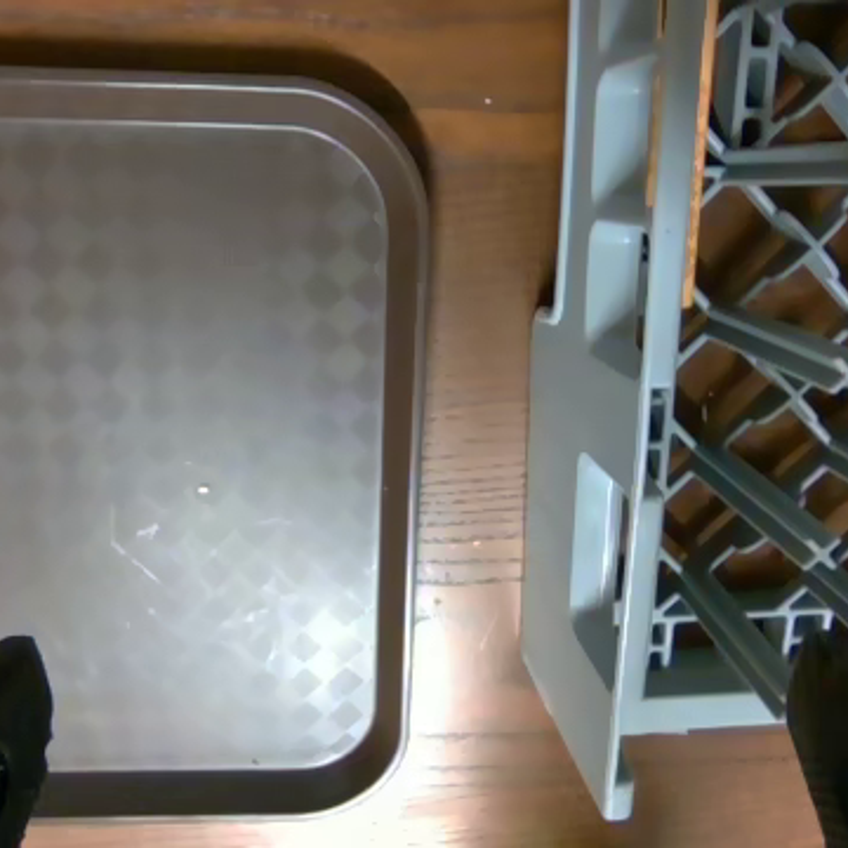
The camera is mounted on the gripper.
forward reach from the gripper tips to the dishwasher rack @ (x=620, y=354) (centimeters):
12.7
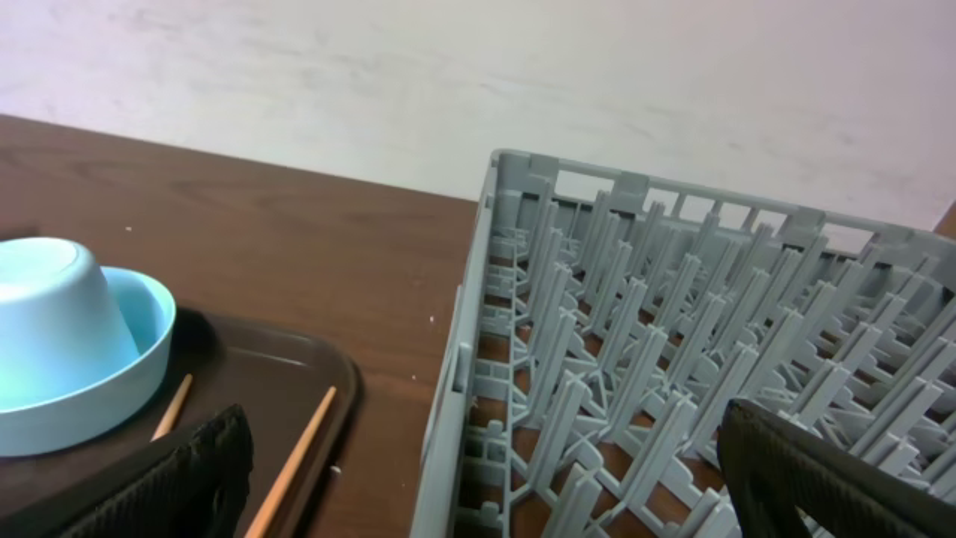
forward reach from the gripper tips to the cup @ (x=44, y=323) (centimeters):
12.0
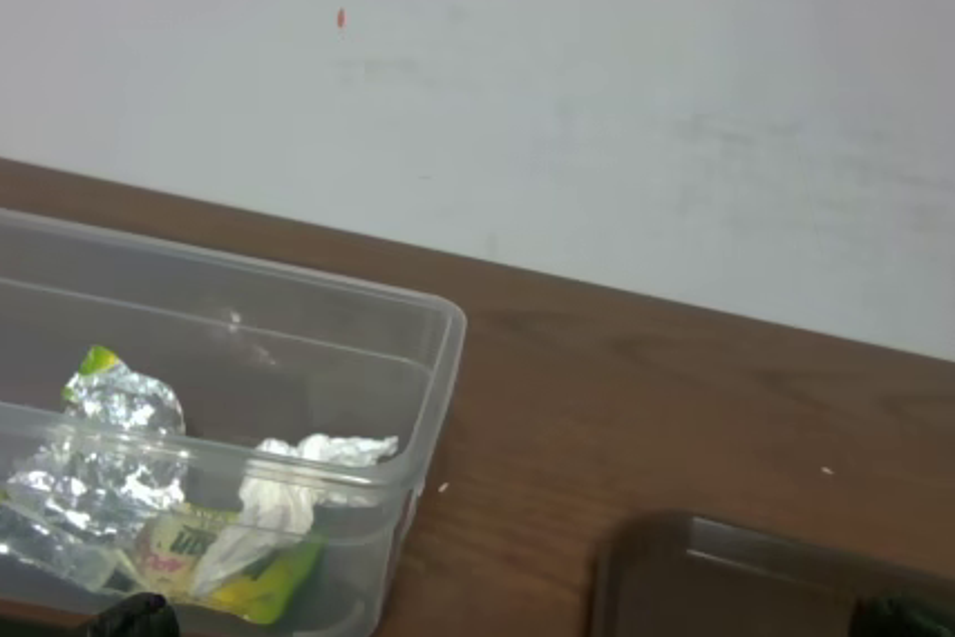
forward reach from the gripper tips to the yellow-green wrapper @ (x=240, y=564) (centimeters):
13.6
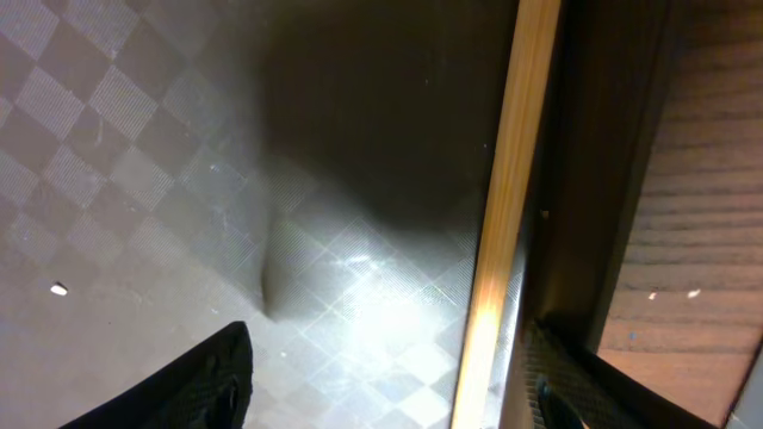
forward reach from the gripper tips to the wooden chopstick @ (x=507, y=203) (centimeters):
1.0
